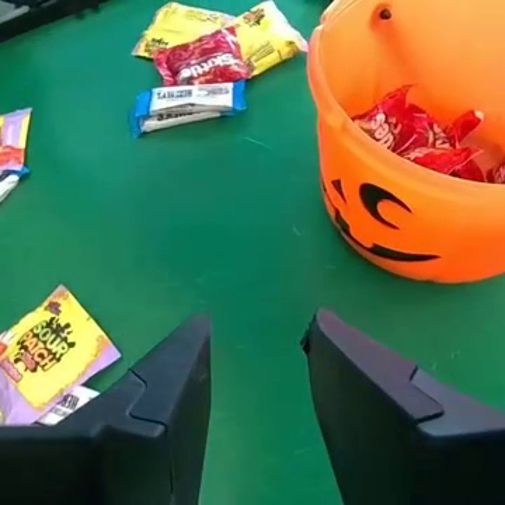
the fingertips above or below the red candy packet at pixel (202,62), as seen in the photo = Below.
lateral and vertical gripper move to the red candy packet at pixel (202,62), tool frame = Left 28 mm, up 73 mm.
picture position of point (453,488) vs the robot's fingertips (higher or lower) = Lower.
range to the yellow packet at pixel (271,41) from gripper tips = 381 mm.
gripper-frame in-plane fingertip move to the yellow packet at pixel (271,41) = Right 35 mm, up 92 mm.
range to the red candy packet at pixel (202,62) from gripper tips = 366 mm.
